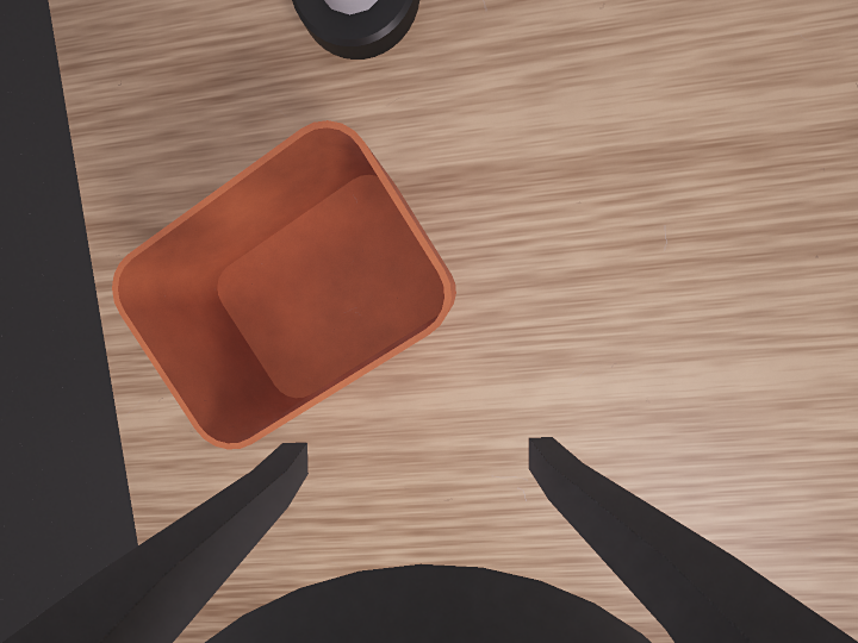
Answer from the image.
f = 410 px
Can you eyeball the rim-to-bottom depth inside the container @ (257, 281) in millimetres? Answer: 93
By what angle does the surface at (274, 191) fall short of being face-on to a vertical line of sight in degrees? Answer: 90
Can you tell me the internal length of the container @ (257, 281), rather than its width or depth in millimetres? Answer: 162
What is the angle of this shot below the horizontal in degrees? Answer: 83
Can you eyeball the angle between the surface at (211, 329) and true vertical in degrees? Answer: 0
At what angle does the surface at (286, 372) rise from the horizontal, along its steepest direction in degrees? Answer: 0
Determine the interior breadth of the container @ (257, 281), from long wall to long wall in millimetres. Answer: 120
